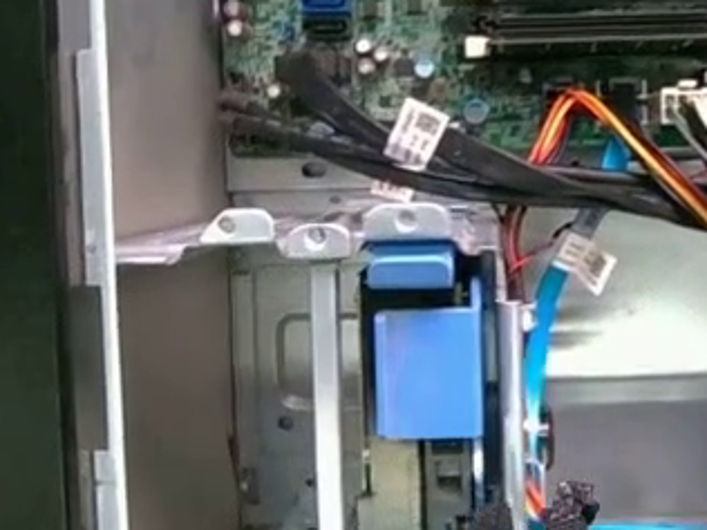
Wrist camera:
[INFO] the spot at (316, 7) distance from lens: 30.8 centimeters
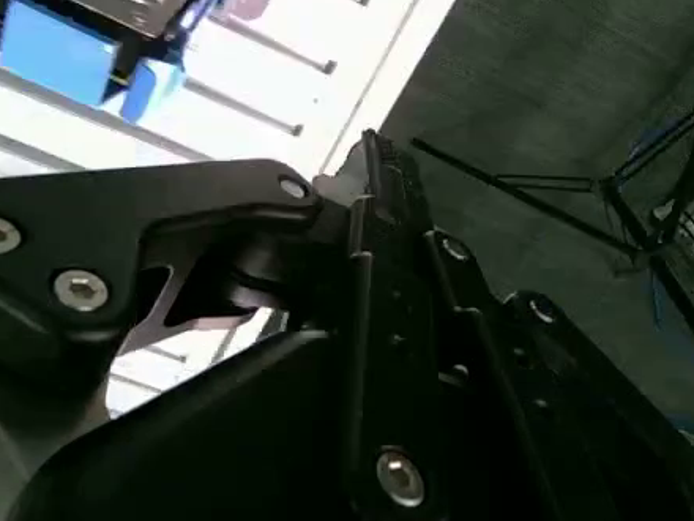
[INFO] the spot at (262, 172) distance from lens: 11.4 centimeters
